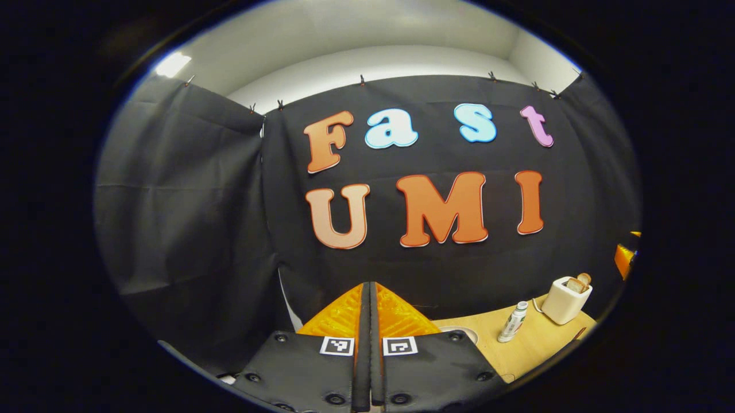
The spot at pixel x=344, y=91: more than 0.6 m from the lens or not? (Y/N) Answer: Y.
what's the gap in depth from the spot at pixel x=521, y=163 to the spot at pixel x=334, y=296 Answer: 0.304 m.
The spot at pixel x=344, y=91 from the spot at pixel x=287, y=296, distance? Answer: 1.390 m.
